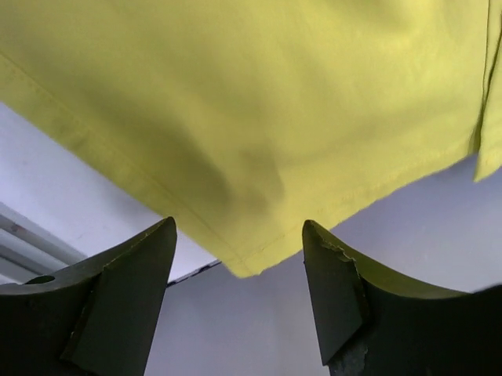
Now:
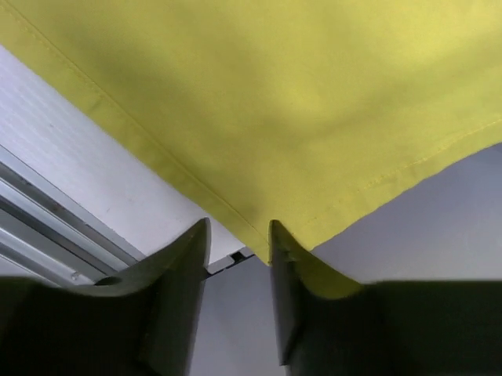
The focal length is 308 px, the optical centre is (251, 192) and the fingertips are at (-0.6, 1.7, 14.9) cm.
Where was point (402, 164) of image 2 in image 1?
[359, 189]
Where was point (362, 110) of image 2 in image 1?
[332, 149]
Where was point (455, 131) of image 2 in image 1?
[403, 163]
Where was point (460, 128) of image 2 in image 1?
[407, 161]
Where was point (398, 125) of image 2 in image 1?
[359, 159]
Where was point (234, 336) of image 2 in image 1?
[201, 340]
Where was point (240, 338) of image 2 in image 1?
[207, 342]
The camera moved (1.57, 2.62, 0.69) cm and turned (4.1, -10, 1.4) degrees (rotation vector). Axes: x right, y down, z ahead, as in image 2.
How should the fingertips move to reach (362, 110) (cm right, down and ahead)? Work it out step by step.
In image 1: (332, 149)
Lens distortion: small
Corrected for the turn = (332, 149) rotated by (-4.1, 10, -1.4) degrees = (391, 167)
Parallax in y = 167 - 110 = 57 px
Pixels from centre = 167 - 192 = -25 px
Depth = (focal length · move down - pixels from centre · move ahead) / parallax = (308 · 2.62 - (-25) · 0.69) / 57 = (806.96 - (-17.25)) / 57 = 824.21 / 57 = 14.5 cm
Right of the camera = (x - centre x) · depth / focal length = (362 - 251) · 14.5 / 308 = 5.2 cm
Down from the camera = (y - centre y) · depth / focal length = (110 - 192) · 14.5 / 308 = -3.9 cm
Offset = (right, down, depth) - fingertips = (5.2, -3.9, 14.5) - (-0.6, 1.7, 14.9) = (5.8, -5.6, -0.4) cm
Between the fingers? no
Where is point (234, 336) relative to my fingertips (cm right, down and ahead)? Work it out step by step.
In image 1: (201, 340)
Lens distortion: small
Corrected for the turn = (201, 340) rotated by (-4.1, 10, -1.4) degrees = (258, 367)
Parallax in y = 367 - 336 = 31 px
Pixels from centre = 367 - 192 = 175 px
Depth = (focal length · move down - pixels from centre · move ahead) / parallax = (308 · 2.62 - 175 · 0.69) / 31 = (806.96 - 120.75) / 31 = 686.21 / 31 = 22.1 cm
Right of the camera = (x - centre x) · depth / focal length = (234 - 251) · 22.1 / 308 = -1.2 cm
Down from the camera = (y - centre y) · depth / focal length = (336 - 192) · 22.1 / 308 = 10.3 cm
Offset = (right, down, depth) - fingertips = (-1.2, 10.3, 22.1) - (-0.6, 1.7, 14.9) = (-0.6, 8.6, 7.2) cm
Between the fingers? no
